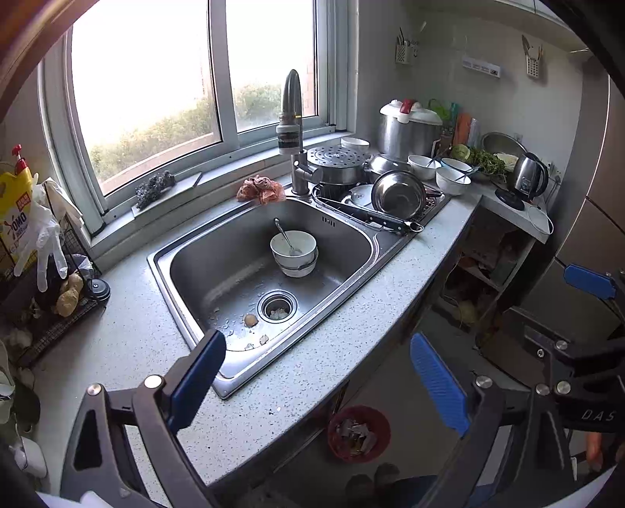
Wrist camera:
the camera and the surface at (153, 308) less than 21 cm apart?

No

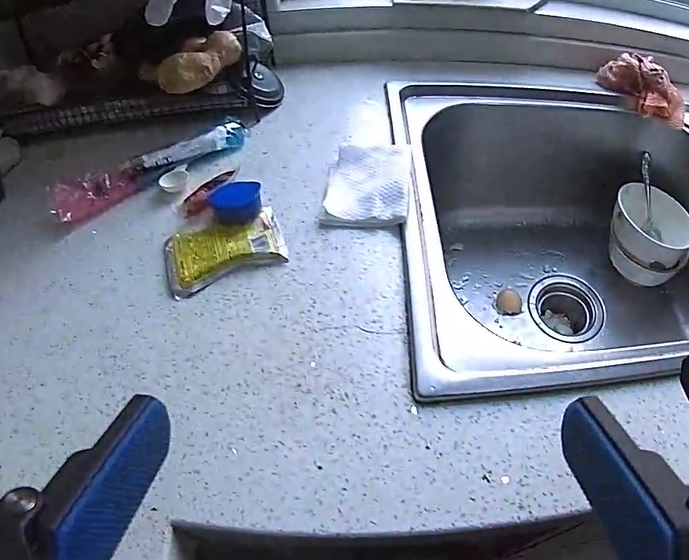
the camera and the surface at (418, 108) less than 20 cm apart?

No

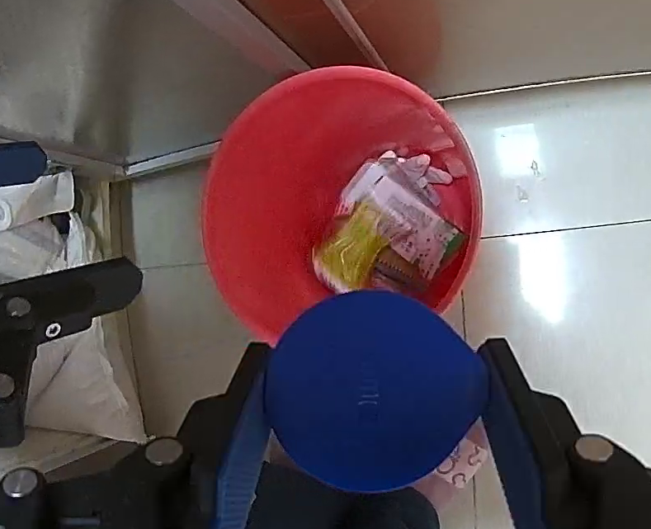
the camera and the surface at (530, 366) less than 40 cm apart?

No

